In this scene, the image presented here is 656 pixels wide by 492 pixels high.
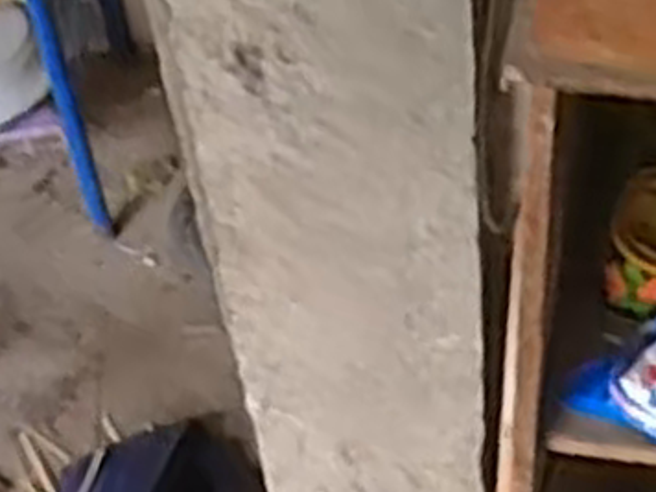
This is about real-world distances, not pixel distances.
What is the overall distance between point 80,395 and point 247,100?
35.47 inches

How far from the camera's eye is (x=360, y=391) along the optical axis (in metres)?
1.297

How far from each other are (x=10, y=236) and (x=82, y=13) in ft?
1.090

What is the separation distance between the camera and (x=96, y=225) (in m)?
2.047

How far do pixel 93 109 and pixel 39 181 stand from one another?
0.157 meters

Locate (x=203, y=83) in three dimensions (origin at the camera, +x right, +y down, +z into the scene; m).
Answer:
(-0.090, -0.117, 1.054)

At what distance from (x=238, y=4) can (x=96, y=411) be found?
96.3 centimetres

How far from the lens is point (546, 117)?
27.27 inches

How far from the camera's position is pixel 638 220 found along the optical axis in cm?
90.8

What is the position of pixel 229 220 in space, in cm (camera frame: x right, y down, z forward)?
(-8.0, -2.1, 117.0)

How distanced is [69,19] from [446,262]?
1069 millimetres

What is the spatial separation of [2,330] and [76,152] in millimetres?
262

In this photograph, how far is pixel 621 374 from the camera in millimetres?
875

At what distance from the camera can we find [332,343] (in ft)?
4.114

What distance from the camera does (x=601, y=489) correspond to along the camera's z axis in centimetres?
110.6

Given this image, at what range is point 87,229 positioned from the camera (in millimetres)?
2051

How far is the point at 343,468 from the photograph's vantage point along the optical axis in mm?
1404

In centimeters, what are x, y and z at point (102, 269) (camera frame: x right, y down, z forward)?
(-32.2, 3.5, 206.2)
